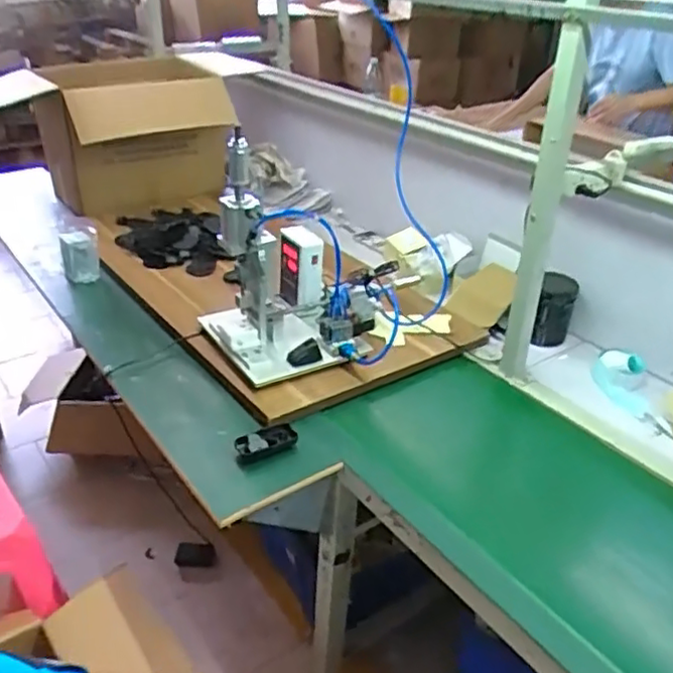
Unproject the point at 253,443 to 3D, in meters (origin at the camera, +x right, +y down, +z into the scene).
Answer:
(-0.148, 0.191, 1.197)

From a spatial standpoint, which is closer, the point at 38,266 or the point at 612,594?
the point at 612,594

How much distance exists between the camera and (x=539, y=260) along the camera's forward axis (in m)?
1.472

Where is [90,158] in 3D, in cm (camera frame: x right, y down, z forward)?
(-76.0, -54.9, 208.0)

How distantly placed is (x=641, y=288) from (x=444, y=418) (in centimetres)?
67.9

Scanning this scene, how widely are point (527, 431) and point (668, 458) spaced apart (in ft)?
0.986

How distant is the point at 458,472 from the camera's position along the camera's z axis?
154.0 cm

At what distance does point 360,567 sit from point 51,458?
98.7 cm

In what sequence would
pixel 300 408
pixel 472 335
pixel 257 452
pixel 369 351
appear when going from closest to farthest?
pixel 257 452 → pixel 300 408 → pixel 369 351 → pixel 472 335

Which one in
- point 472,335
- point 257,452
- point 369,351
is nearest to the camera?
point 257,452

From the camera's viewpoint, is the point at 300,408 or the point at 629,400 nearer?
the point at 300,408

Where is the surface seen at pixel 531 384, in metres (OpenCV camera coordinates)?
(0.427, 0.105, 1.478)

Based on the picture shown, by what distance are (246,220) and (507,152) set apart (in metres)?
0.998

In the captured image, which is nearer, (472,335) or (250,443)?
(250,443)

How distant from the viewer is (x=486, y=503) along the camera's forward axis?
1.517m

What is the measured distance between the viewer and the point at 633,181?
5.182ft

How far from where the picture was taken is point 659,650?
3.774 feet

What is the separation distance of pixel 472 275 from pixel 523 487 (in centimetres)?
65.6

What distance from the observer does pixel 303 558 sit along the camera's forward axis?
1.860 meters

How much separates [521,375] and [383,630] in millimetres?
743

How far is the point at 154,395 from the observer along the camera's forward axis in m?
1.304

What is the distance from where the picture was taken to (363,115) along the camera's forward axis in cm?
240.6

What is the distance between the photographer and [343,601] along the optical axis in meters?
1.419
